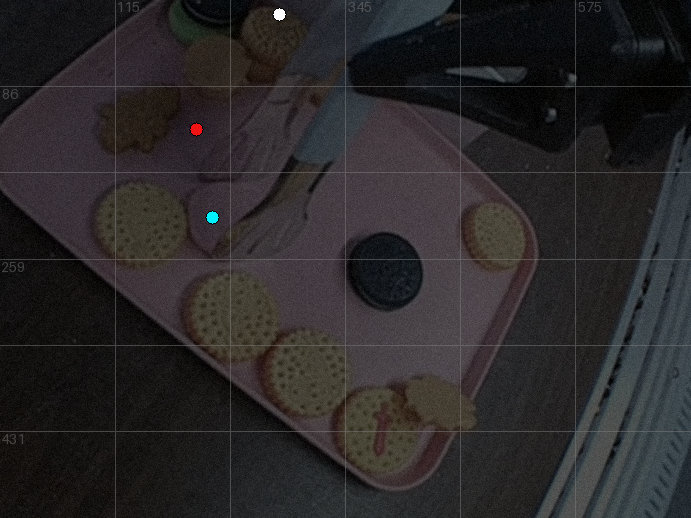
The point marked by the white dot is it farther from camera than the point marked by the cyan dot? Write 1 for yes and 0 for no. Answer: 1
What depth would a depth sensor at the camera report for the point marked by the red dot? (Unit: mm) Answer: 329
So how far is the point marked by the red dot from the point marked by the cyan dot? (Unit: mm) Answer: 58
